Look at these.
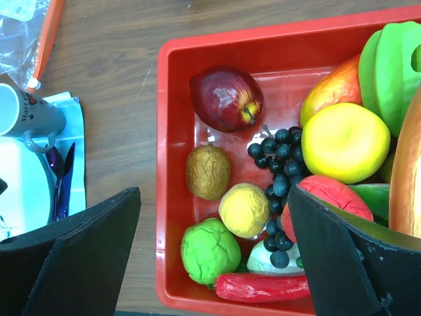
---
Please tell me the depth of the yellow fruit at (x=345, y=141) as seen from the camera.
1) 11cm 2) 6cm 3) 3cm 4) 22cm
4)
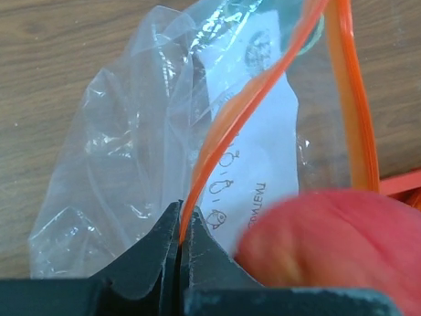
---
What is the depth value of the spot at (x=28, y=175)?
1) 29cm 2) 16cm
1)
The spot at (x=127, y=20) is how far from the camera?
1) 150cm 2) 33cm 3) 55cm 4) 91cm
2)
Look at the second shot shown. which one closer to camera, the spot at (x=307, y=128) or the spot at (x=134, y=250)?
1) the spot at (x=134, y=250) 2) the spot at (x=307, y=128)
1)
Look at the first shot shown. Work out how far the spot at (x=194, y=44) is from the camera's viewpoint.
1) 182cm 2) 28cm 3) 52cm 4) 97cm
2)
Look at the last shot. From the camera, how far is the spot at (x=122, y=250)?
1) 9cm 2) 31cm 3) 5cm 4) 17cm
2)
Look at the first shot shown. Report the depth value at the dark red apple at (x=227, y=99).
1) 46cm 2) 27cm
2)
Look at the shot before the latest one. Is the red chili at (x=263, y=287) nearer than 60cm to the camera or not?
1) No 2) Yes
2)
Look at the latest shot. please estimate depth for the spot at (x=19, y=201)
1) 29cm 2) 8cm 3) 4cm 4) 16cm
1)
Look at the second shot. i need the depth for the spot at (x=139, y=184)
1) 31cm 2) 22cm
1)
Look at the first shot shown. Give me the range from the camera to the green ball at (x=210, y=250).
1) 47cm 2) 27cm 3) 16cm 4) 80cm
2)
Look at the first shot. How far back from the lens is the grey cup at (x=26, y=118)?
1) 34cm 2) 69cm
1)
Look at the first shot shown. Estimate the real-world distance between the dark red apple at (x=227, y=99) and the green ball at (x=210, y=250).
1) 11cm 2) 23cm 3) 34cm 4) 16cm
4)
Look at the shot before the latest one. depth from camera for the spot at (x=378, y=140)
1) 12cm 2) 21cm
2)
